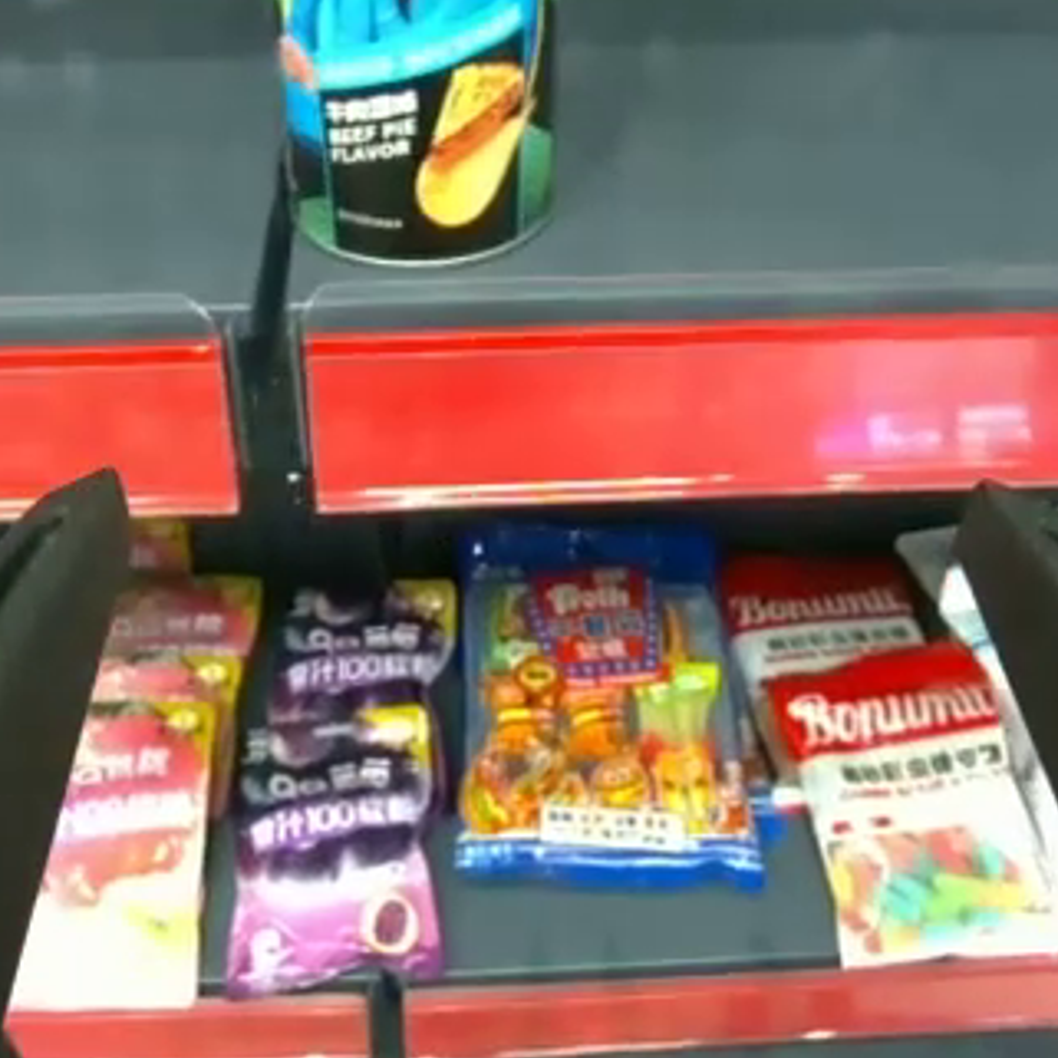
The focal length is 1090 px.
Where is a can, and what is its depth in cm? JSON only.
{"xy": [416, 28], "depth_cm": 21.3}
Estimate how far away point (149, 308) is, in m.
0.239
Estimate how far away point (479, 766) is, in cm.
59.2
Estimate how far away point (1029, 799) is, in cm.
59.3
